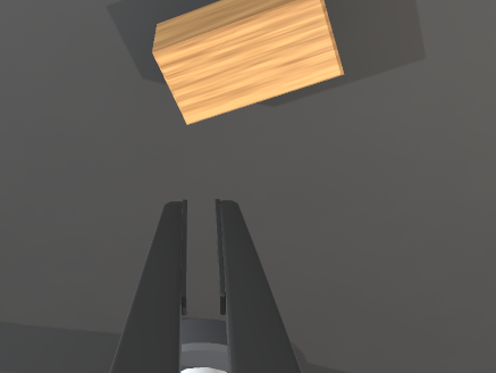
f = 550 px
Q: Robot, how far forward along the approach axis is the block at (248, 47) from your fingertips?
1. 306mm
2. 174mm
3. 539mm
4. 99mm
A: 4
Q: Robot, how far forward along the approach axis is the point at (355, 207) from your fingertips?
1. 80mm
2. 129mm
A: 2
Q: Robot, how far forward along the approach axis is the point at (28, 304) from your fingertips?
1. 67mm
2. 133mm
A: 2
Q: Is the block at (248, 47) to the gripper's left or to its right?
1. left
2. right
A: 2
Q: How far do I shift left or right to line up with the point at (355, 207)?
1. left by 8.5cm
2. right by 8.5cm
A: 2
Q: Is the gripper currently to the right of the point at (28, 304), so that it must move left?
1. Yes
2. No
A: 1
